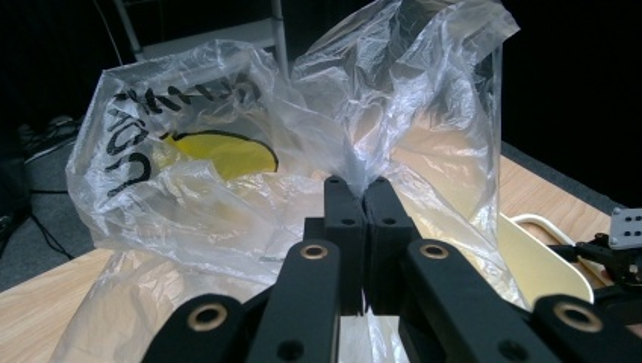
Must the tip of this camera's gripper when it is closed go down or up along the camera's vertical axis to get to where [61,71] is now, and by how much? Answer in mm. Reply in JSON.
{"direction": "up", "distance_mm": 547}

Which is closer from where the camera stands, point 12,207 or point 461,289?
point 461,289

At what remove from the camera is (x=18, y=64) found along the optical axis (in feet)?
4.932

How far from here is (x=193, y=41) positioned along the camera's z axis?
1.667m

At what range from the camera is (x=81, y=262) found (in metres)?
0.428

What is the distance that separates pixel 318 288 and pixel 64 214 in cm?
162.4

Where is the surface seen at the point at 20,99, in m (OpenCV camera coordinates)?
(-1.463, -0.403, 1.586)

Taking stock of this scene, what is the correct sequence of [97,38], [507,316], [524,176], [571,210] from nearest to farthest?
1. [507,316]
2. [571,210]
3. [524,176]
4. [97,38]

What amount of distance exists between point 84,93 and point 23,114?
0.954 ft

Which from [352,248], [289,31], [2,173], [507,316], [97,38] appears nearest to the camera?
[507,316]

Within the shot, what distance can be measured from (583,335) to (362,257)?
4.4cm

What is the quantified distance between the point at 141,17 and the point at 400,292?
184.8 cm

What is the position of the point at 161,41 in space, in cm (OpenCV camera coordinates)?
(-80.6, -70.7, 164.2)

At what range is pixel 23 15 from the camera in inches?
55.59

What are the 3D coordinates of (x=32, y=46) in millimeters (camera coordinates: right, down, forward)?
(-1317, -620, 1489)

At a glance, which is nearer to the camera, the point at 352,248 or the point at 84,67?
the point at 352,248

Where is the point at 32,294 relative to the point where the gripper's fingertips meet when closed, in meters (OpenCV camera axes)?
(-0.361, 0.129, 0.284)

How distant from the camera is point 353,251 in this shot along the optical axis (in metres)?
0.080

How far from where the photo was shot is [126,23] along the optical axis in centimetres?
140.6

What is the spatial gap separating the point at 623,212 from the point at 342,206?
0.367 m

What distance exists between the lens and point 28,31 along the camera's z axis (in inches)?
57.02

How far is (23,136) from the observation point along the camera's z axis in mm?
1644

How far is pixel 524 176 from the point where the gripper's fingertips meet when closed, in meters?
0.537

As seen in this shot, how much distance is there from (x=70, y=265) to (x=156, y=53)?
1.435m

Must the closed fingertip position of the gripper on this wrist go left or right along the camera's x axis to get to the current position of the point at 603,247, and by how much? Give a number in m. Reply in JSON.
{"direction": "right", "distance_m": 0.308}

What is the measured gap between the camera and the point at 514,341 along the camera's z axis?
0.158 ft

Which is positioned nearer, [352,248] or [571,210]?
[352,248]
